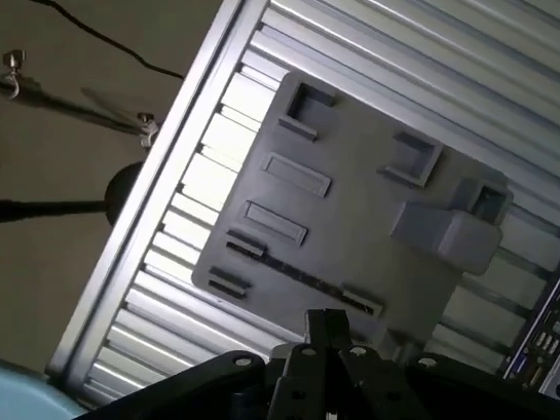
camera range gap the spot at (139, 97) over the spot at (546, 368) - 0.84 m.
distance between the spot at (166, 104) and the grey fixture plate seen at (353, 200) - 0.94 m.
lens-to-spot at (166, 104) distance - 1.15 m.
